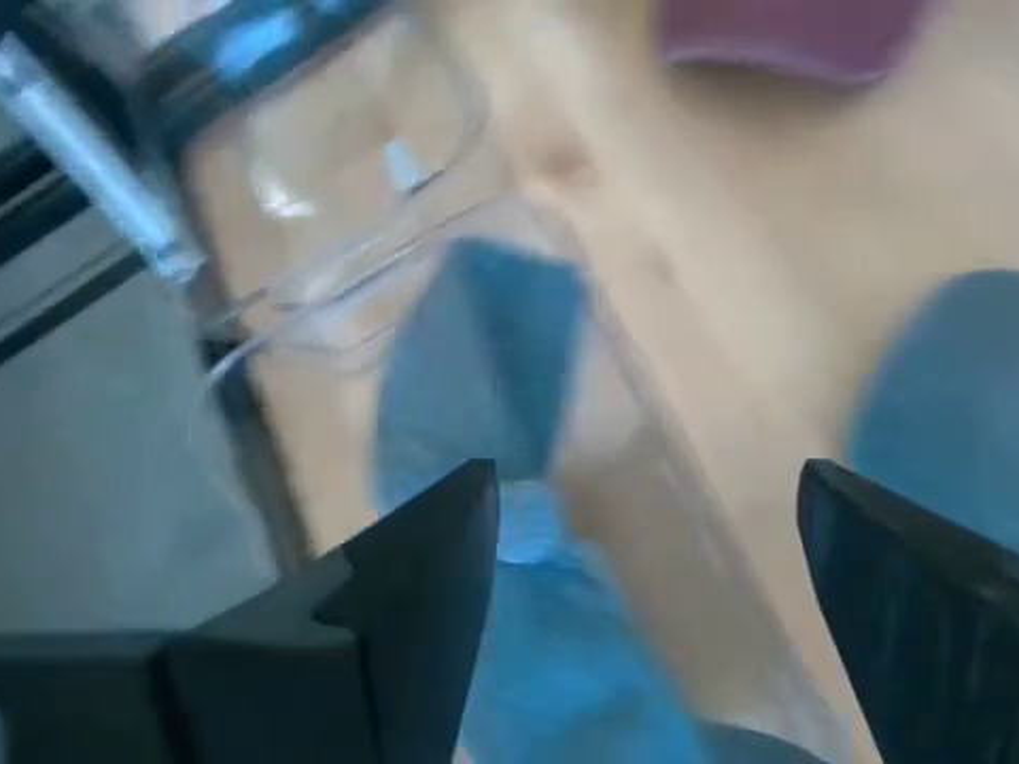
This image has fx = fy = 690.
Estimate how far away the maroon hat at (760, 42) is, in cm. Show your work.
Physical size ≈ 12.5 cm
Edge pixels: (661, 42), (907, 42)
Size in the image = 907 − 661 = 246 px
Depth = focal length × physical size ÷ size in the image = 690 × 12.5 ÷ 246 = 35.1 cm
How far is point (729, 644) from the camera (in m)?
0.298
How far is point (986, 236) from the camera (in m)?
0.318
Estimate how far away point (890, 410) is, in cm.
27.7
